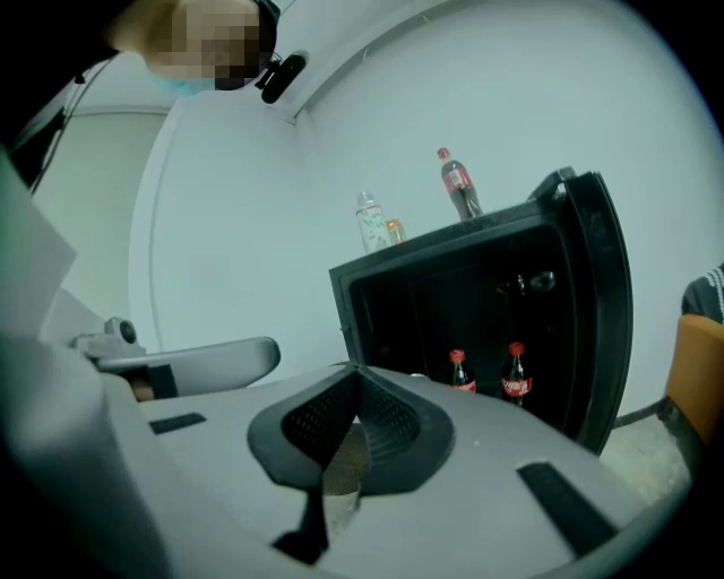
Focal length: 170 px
(1) what is distance of pixel x=304, y=136 to the camera
Answer in a sentence.
Solution: Pixel x=304, y=136 sits about 1126mm away.
(2) what is distance of the cola bottles @ x=458, y=370 to the camera
Answer in a sentence.
Solution: The cola bottles @ x=458, y=370 sits about 290mm away.
(3) what is distance of pixel x=318, y=190 to the camera
Answer in a sentence.
Solution: Pixel x=318, y=190 sits about 1089mm away.
